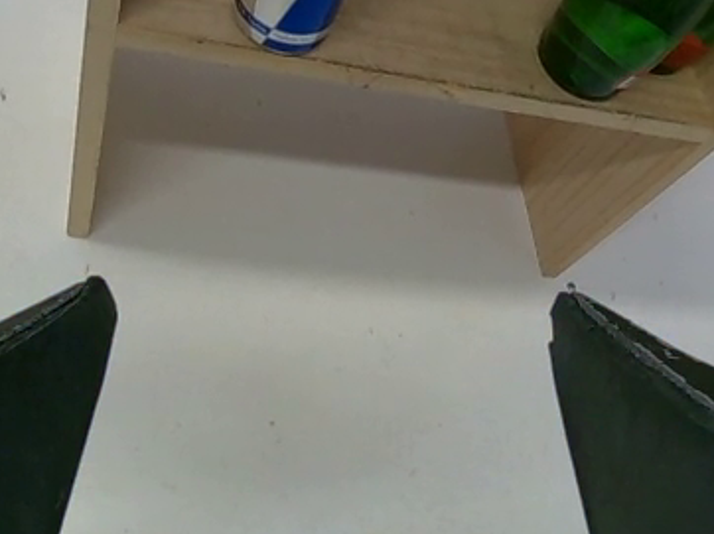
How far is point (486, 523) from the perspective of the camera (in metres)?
0.549

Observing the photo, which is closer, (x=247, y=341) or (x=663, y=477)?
(x=663, y=477)

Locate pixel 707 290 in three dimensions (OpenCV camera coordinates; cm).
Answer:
(33.2, 2.2, 73.1)

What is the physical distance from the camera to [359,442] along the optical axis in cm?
54.3

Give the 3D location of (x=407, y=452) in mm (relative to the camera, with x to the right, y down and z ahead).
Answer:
(35, 129, 552)

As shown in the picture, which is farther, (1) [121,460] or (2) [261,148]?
(2) [261,148]

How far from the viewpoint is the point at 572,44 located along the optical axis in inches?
16.92

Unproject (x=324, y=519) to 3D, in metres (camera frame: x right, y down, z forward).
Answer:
(-0.021, 0.163, 0.512)

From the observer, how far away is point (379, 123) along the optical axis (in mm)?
679

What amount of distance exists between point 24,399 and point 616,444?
0.284ft

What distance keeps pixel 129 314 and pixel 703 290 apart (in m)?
0.523

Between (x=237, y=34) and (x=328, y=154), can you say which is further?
(x=328, y=154)

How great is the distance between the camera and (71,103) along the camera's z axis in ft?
1.907

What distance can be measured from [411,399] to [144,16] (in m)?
0.330

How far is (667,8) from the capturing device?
0.389 meters

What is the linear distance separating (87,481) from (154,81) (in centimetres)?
31.4

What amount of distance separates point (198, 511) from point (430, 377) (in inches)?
7.64

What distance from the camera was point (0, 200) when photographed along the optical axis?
1.739 feet

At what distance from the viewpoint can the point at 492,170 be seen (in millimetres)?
701

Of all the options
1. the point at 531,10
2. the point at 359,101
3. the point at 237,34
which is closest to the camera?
the point at 237,34

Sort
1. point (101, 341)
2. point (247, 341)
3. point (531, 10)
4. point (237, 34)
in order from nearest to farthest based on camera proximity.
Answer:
point (101, 341)
point (237, 34)
point (531, 10)
point (247, 341)

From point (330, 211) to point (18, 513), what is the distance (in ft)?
1.684

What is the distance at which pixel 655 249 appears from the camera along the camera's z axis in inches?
28.81
